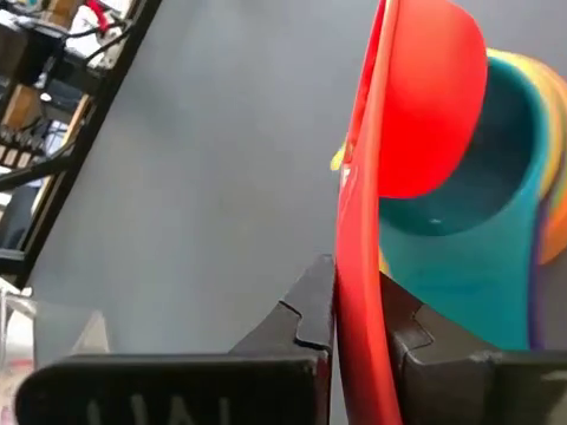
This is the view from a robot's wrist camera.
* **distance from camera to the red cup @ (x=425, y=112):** 3.8in
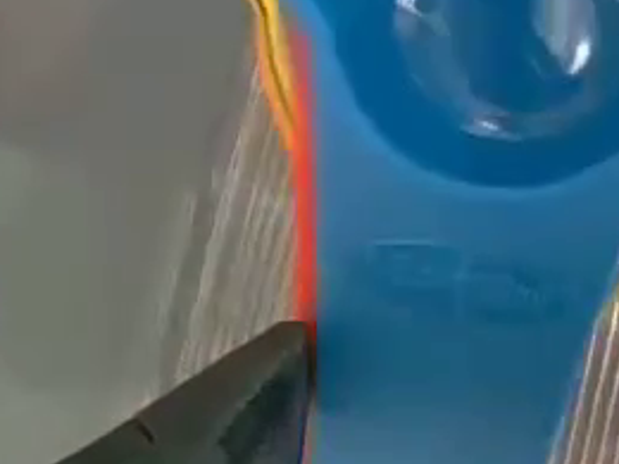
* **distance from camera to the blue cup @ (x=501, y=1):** 4.1in
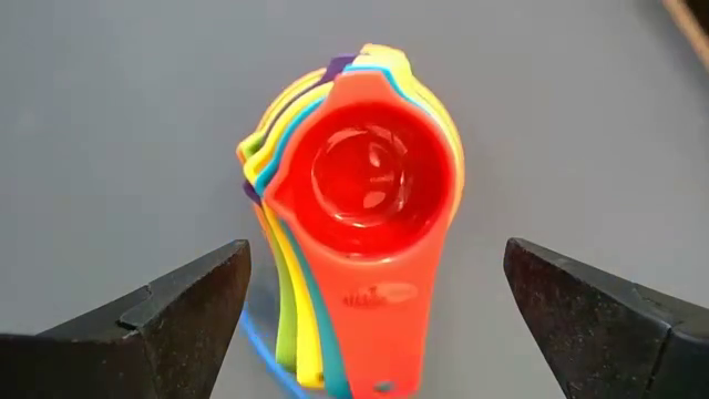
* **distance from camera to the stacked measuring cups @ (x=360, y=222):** 5.8in
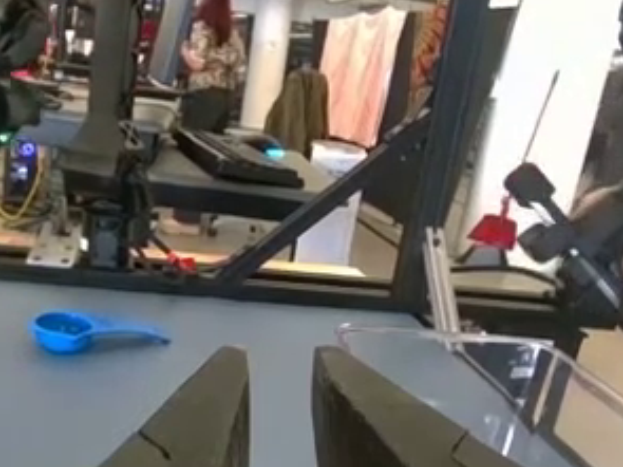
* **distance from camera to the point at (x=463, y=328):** 32.4in
